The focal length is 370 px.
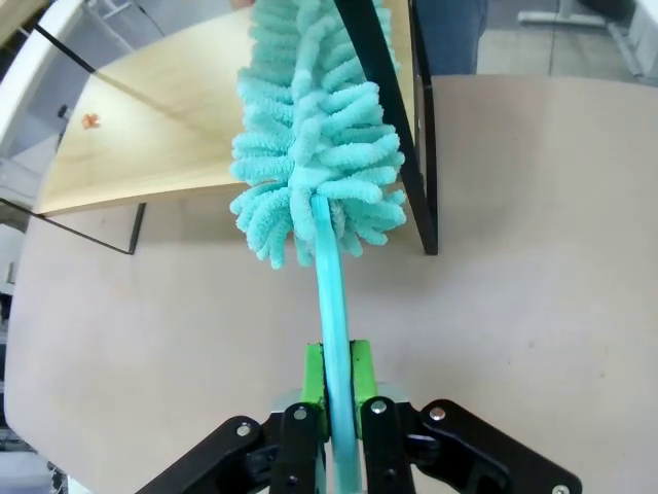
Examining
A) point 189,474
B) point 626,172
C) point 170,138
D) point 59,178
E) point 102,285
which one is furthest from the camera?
point 102,285

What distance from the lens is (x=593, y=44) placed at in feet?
3.79

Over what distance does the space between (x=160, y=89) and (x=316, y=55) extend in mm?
244

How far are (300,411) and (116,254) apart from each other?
487mm

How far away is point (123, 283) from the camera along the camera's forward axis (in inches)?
18.11

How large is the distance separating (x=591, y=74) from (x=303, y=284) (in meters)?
1.55

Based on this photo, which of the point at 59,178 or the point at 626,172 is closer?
the point at 626,172

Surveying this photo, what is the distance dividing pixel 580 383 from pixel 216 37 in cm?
45.8

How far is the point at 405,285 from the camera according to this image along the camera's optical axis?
34.1cm

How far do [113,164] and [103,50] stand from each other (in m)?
2.23

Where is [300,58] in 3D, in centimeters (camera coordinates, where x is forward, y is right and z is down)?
(12.4, -1.1, -7.2)

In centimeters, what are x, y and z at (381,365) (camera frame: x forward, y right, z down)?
(32.7, 4.8, 10.2)

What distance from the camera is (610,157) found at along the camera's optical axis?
0.30m

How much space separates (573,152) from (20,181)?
241.9 cm

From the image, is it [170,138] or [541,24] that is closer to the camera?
[170,138]

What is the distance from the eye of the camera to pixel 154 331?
0.42 metres

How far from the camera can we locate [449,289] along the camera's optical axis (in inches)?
12.87

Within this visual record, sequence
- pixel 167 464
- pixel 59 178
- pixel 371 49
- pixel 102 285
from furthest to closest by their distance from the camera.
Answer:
1. pixel 102 285
2. pixel 167 464
3. pixel 59 178
4. pixel 371 49

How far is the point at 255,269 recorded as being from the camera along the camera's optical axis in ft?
1.30

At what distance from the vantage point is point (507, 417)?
27.9cm

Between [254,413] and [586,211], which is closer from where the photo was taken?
[586,211]

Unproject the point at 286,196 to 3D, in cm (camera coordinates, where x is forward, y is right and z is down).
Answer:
(12.7, -1.5, -2.0)

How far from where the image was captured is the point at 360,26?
0.10 meters
